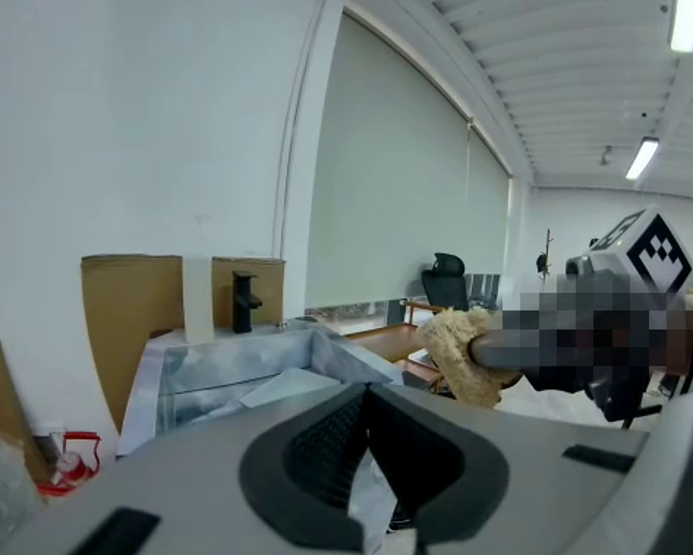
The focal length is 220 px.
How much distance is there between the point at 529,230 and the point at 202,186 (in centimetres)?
491.8

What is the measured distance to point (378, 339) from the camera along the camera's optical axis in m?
1.02

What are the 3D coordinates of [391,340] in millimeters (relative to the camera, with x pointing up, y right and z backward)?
(-301, 214, -1011)

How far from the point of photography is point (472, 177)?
209.3 centimetres

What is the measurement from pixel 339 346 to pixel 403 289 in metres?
1.06

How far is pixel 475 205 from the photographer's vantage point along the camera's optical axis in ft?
7.18

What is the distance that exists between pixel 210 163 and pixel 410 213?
4.133ft

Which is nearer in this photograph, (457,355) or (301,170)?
(457,355)

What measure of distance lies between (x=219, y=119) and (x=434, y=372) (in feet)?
4.83

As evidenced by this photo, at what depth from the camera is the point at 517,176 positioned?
3145 millimetres

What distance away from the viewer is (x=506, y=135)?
2.27m

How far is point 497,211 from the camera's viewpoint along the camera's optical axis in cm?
273.2

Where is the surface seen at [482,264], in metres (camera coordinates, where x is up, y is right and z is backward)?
(0.168, 1.721, -2.505)

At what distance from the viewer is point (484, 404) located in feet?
0.47

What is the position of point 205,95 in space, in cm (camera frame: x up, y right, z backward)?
(57.6, -45.7, -52.4)

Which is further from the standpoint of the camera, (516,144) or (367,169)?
(516,144)

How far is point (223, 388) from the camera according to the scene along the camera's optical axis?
0.52m

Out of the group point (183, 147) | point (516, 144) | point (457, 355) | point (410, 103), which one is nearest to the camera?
point (457, 355)

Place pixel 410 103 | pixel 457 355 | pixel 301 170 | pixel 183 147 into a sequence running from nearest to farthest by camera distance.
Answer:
pixel 457 355, pixel 183 147, pixel 301 170, pixel 410 103

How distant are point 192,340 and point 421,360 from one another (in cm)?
122.2

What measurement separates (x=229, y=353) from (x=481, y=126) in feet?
10.30

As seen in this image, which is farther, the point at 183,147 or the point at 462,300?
the point at 462,300

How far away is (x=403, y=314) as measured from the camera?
156.5cm
